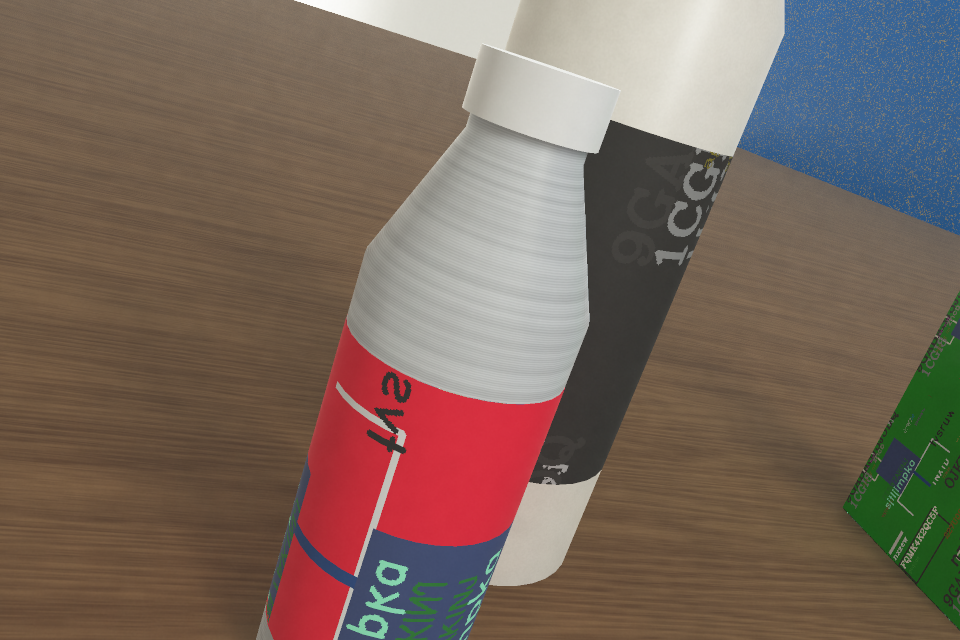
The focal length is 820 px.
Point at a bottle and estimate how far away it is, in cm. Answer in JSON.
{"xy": [447, 370], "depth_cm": 16.2}
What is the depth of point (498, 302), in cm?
15.9
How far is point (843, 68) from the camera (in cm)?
400.9
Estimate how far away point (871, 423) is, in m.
0.562
